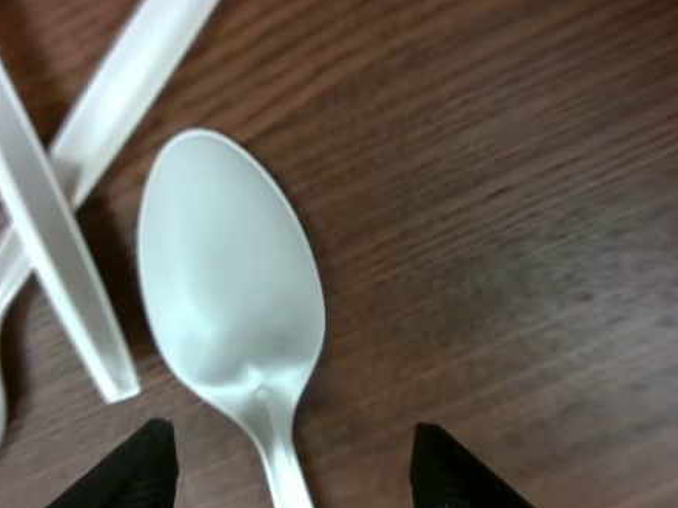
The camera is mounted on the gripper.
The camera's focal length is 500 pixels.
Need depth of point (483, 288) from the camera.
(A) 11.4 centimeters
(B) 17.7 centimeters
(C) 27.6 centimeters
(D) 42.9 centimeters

(A)

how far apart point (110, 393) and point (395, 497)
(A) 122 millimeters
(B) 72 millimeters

(B)

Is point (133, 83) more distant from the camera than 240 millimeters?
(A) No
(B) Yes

(A)

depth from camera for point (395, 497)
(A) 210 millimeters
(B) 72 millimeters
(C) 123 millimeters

(C)

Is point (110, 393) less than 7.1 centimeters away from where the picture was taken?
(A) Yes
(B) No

(B)

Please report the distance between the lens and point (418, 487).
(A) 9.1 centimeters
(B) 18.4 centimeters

(A)

